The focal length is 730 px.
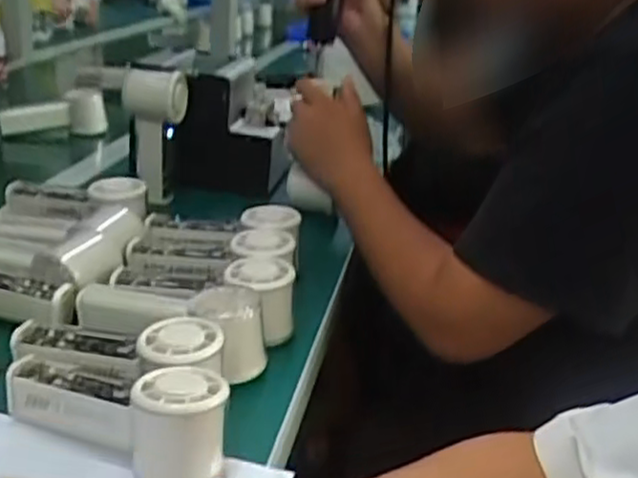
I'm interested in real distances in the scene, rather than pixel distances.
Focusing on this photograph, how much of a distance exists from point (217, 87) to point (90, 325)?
43.6cm

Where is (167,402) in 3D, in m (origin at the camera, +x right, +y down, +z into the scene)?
(-0.087, 0.094, 0.419)

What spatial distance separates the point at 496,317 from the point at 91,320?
333 millimetres

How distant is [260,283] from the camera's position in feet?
1.879

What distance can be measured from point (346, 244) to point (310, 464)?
0.242 m

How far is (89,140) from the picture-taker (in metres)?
1.090

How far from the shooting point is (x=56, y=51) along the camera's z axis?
6.051ft

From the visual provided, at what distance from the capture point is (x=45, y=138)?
1.085 metres

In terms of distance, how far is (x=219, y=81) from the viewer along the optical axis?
35.70 inches

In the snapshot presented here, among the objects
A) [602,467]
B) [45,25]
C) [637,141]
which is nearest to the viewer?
[602,467]

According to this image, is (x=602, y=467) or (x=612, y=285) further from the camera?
(x=612, y=285)

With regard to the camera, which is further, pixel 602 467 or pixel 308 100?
pixel 308 100

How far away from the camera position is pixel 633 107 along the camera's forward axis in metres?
0.531

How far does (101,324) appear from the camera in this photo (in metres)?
0.553

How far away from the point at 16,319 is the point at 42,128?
1.839ft

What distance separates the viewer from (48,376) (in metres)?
0.479

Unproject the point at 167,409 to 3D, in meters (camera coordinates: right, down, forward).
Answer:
(-0.087, 0.097, 0.417)

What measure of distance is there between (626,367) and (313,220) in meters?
0.364

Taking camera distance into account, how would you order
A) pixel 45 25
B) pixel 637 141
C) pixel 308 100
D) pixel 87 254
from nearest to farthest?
pixel 637 141, pixel 87 254, pixel 308 100, pixel 45 25

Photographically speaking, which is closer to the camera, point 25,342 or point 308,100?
point 25,342

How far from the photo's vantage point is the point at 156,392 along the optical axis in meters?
0.427

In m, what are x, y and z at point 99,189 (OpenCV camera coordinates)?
(-0.218, -0.049, 0.728)

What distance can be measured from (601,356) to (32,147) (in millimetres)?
848
